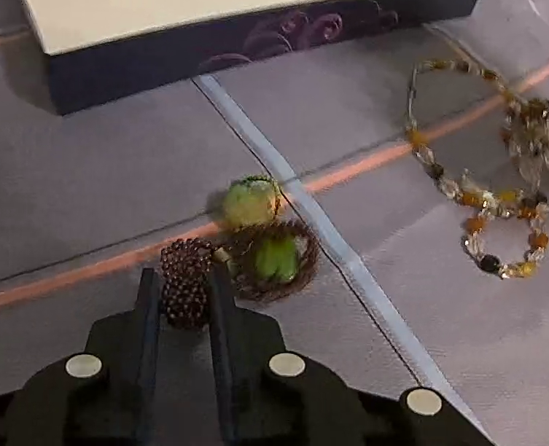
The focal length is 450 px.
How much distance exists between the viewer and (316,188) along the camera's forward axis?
0.17 meters

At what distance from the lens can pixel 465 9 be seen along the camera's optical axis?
0.910 feet

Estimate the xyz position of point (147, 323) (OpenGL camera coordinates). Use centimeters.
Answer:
(-2.7, -2.3, -9.4)

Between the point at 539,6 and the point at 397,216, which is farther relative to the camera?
the point at 539,6

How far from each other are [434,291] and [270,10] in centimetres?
13.7

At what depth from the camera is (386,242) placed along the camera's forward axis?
0.16 m

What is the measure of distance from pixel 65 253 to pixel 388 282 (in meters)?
0.11

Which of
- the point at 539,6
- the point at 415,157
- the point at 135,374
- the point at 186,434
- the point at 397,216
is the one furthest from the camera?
the point at 539,6

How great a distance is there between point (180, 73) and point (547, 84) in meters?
0.25

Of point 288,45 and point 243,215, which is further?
point 288,45

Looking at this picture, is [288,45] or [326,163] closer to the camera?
[326,163]

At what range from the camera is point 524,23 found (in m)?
0.31

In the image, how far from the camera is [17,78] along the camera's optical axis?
174mm

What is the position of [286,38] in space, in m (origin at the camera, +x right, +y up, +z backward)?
(0.009, 0.089, -0.206)

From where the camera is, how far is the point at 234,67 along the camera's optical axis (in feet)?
0.67

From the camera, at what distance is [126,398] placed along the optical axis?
0.07 metres

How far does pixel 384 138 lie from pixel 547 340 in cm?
11.3

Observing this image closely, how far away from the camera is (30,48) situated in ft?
0.61

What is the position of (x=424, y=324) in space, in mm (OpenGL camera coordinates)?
(53, -36, -148)

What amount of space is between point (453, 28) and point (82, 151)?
25.1cm

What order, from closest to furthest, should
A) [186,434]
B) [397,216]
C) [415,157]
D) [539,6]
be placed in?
[186,434] → [397,216] → [415,157] → [539,6]

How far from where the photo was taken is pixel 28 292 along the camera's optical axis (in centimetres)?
12.5

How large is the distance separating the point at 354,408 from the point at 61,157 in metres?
0.14
